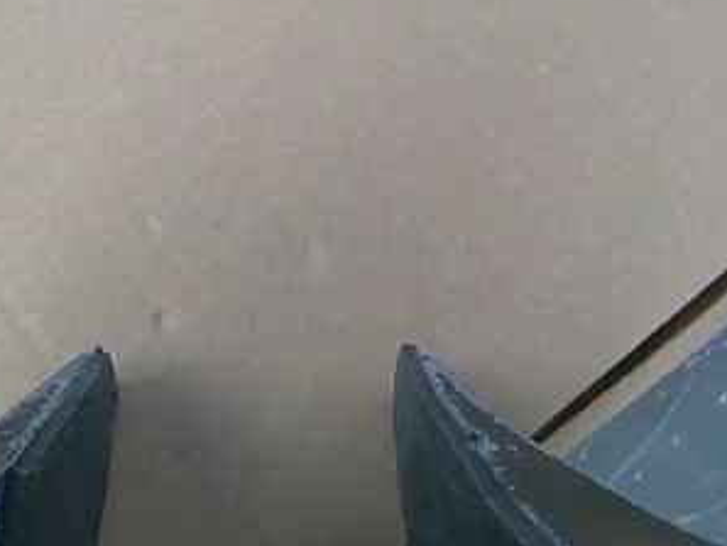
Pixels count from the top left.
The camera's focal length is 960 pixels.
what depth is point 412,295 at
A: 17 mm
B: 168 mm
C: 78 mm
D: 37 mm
B

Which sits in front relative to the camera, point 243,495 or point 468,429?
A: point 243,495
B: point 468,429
B

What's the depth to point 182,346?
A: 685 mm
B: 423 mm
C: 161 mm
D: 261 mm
C

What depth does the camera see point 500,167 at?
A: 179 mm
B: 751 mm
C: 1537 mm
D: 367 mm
A

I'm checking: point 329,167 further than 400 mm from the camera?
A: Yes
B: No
B

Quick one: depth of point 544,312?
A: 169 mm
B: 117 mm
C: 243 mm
A

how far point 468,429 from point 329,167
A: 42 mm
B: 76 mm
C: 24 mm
B

